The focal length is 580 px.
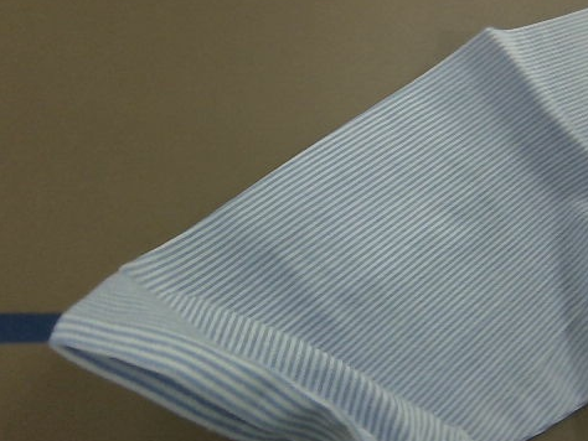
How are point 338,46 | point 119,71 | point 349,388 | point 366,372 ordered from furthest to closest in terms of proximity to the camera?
1. point 338,46
2. point 119,71
3. point 366,372
4. point 349,388

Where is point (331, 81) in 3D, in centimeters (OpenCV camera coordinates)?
(1.7, -6.1, 25.4)

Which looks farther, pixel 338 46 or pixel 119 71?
pixel 338 46

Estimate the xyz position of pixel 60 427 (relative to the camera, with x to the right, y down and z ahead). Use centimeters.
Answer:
(-7.2, 6.5, 18.4)

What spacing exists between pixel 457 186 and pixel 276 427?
13.2 cm

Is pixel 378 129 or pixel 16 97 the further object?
pixel 378 129

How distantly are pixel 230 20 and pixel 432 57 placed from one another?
9.6 centimetres

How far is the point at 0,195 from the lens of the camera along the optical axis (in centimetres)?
20.6

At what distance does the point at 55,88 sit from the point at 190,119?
0.050m

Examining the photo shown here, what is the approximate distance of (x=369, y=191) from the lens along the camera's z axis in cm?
23.3

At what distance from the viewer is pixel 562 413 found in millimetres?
225

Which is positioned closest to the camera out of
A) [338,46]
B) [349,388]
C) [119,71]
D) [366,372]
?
[349,388]

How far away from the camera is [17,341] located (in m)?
0.190

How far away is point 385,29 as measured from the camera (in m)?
0.271

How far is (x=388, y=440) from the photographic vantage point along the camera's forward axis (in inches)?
7.16

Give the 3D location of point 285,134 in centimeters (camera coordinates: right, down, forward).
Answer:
(-0.3, -3.6, 23.9)

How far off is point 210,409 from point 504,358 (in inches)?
4.71

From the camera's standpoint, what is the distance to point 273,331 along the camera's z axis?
20.4 cm

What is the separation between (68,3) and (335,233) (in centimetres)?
14.0

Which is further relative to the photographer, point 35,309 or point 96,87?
point 96,87

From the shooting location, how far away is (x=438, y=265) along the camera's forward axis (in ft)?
0.755

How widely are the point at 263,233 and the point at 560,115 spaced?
0.529 ft

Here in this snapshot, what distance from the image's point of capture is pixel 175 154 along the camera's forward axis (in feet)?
0.738
